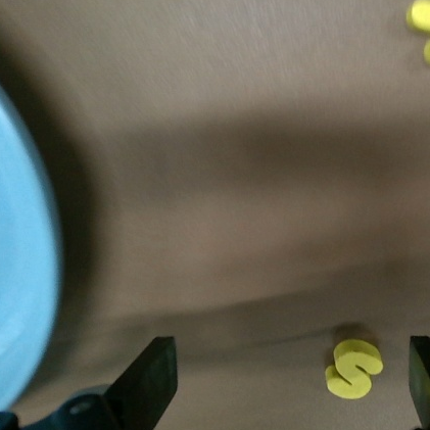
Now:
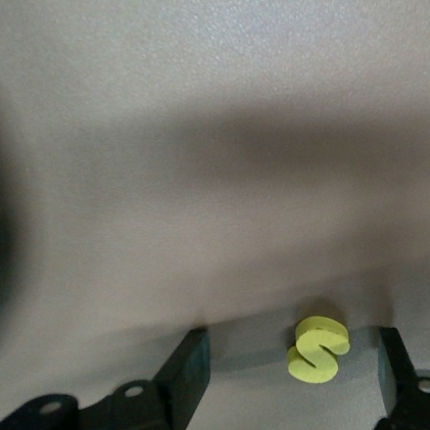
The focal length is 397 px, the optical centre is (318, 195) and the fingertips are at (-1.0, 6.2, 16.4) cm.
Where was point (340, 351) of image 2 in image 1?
[374, 371]
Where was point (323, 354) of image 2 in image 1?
[358, 374]
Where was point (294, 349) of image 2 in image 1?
[333, 368]
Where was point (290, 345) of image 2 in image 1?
[328, 363]
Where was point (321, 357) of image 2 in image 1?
[356, 376]
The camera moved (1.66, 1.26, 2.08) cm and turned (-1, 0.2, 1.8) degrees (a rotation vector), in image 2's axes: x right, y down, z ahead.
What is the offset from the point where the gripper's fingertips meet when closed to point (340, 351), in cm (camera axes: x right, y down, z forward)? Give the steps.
Same point in image 1: (374, 371)
Lens distortion: small
Corrected for the turn = (374, 371) rotated by (1, -0.2, -1.8) degrees = (378, 361)
Shift in x = 378 − 340 = 38 px
Pixels from centre = 378 − 318 = 60 px
Depth = (focal length × move right − pixels from centre × move ahead) / shift = (397 × 1.66 − 60 × 2.08) / 38 = (659.02 − 124.8) / 38 = 534.22 / 38 = 14.1 cm
Right of the camera = (x − centre x) × depth / focal length = (340 − 318) × 14.1 / 397 = 0.8 cm
Down from the camera = (y − centre y) × depth / focal length = (351 − 195) × 14.1 / 397 = 5.5 cm
Offset = (right, down, depth) − fingertips = (0.8, 5.5, 14.1) − (-1.0, 6.2, 16.4) = (1.8, -0.7, -2.3) cm
Would the fingertips close on that exact spot? yes
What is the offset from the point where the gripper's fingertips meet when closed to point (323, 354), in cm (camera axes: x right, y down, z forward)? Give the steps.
Same point in image 1: (358, 374)
Lens distortion: small
Corrected for the turn = (358, 374) rotated by (1, -0.2, -1.8) degrees = (362, 364)
Shift in x = 362 − 323 = 39 px
Pixels from centre = 362 − 318 = 44 px
Depth = (focal length × move right − pixels from centre × move ahead) / shift = (397 × 1.66 − 44 × 2.08) / 39 = (659.02 − 91.52) / 39 = 567.5 / 39 = 14.6 cm
Right of the camera = (x − centre x) × depth / focal length = (323 − 318) × 14.6 / 397 = 0.2 cm
Down from the camera = (y − centre y) × depth / focal length = (354 − 195) × 14.6 / 397 = 5.8 cm
Offset = (right, down, depth) − fingertips = (0.2, 5.8, 14.6) − (-1.0, 6.2, 16.4) = (1.2, -0.4, -1.8) cm
Would the fingertips close on that exact spot? yes
